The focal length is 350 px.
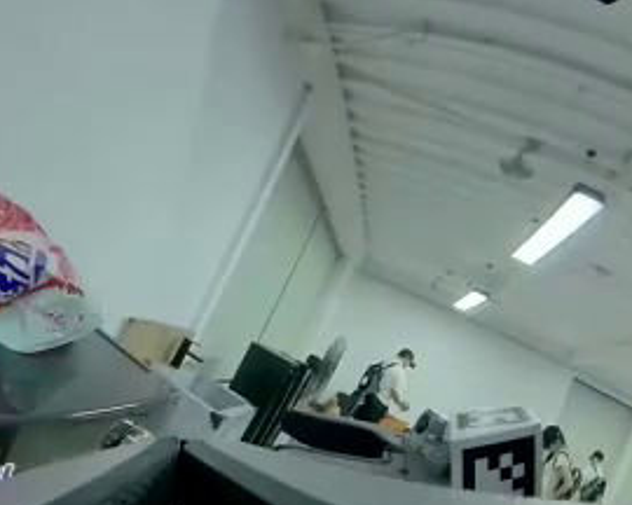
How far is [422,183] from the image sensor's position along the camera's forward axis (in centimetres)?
330.7

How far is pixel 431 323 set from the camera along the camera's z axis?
5.182m

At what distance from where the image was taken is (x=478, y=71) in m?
1.924

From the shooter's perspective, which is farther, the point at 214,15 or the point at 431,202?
the point at 431,202

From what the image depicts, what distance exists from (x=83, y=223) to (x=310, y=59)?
5.624 feet

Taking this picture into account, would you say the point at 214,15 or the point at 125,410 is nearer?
the point at 125,410

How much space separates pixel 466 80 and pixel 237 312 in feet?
7.159

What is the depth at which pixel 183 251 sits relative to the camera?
1.595m

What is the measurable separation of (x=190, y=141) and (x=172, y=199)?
0.856 feet

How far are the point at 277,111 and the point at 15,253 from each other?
1.948 metres

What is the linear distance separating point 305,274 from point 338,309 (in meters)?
1.464

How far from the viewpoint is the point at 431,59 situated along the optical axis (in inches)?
78.23

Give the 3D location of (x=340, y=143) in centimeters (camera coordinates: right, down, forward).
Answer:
(23.0, -90.4, 304.3)

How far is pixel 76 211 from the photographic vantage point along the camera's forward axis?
939 mm

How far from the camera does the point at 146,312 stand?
4.812ft

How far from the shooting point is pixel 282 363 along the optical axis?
8.094 feet

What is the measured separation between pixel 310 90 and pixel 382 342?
3.777m

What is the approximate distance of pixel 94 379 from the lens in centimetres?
31.9

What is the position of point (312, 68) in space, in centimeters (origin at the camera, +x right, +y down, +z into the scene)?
(3.4, -113.8, 215.9)

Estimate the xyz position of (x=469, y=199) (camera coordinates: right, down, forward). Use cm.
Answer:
(133.3, -44.6, 320.5)

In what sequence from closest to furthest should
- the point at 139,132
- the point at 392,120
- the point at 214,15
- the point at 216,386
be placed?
the point at 139,132 < the point at 214,15 < the point at 216,386 < the point at 392,120

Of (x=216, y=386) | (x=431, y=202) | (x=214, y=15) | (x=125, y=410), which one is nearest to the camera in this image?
(x=125, y=410)

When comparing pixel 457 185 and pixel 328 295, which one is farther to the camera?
pixel 328 295
